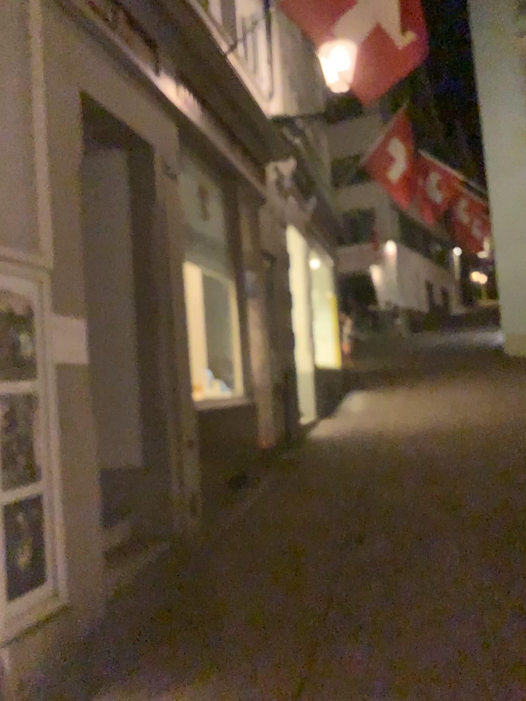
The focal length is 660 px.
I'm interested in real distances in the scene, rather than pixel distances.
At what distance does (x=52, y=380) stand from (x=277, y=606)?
1.81m

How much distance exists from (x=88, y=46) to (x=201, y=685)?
12.5 feet

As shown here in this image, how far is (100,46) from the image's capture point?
14.8ft

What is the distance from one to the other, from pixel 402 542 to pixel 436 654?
5.08ft

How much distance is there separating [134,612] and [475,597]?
1.91 meters

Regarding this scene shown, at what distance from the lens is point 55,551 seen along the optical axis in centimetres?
315

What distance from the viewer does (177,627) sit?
358cm

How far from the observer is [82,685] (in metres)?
3.04

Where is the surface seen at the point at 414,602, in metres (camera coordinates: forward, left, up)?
(3.66, -0.84, -1.39)

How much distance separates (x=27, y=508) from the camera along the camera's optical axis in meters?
3.00

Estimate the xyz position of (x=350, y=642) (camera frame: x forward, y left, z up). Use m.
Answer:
(3.30, -0.44, -1.45)

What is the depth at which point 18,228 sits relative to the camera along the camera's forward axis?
3001 mm

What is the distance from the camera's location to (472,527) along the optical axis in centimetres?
474

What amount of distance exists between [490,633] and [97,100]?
400cm

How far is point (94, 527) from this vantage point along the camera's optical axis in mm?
3831

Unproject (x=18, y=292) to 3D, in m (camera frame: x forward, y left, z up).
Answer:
(3.00, 1.10, 0.26)

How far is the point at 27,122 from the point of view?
314 cm

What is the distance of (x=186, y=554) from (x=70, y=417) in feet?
5.69
